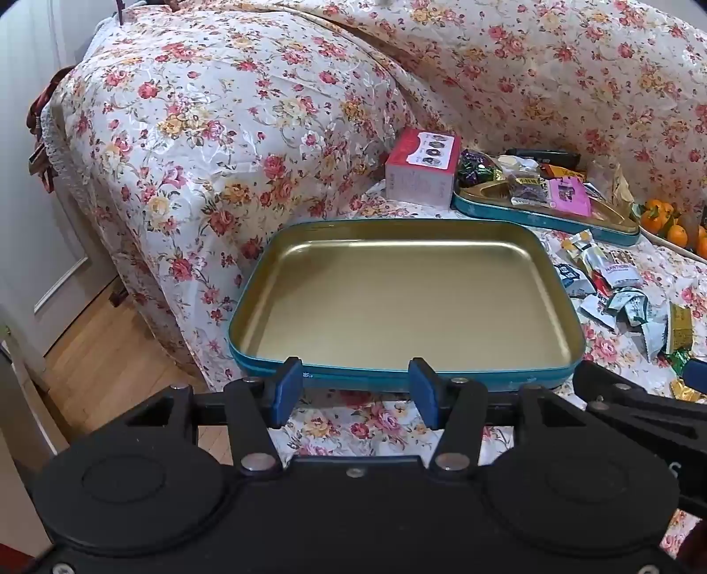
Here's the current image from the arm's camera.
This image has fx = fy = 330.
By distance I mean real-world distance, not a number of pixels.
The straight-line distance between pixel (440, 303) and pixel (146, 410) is 28.9 centimeters.
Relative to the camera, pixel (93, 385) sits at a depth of 93.5 centimeters.
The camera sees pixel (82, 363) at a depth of 101.3 centimeters.
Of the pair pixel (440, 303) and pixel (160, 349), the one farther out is pixel (160, 349).
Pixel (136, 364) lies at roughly 101.2 centimeters from the camera.
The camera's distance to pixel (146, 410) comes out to 7.3 centimeters.
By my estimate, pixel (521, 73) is 39.1 centimeters from the camera.
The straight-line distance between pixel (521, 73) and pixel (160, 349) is 132.6 centimeters.
